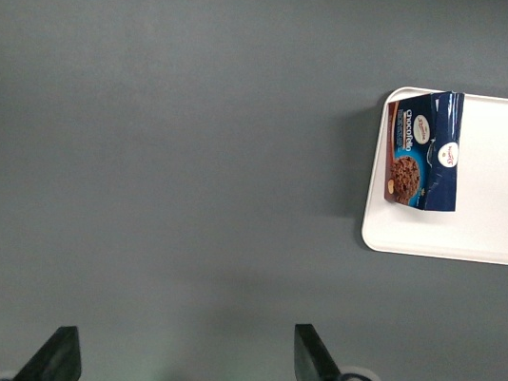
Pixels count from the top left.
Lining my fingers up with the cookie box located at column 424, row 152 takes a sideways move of 0.274 metres to the right.
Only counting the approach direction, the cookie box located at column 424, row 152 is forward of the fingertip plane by 0.297 metres.
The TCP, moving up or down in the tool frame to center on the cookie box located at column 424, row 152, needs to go 0.071 metres up.
